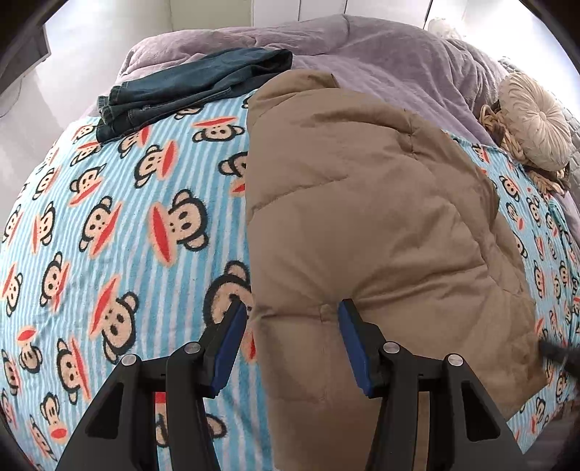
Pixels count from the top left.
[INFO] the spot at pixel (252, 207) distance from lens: 15 centimeters
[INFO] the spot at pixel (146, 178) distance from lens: 24 centimeters
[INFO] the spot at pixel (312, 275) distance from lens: 11 centimeters
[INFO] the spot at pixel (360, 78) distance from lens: 47 centimeters
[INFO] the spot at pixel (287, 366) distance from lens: 10 centimeters
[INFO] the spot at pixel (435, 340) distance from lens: 9 centimeters
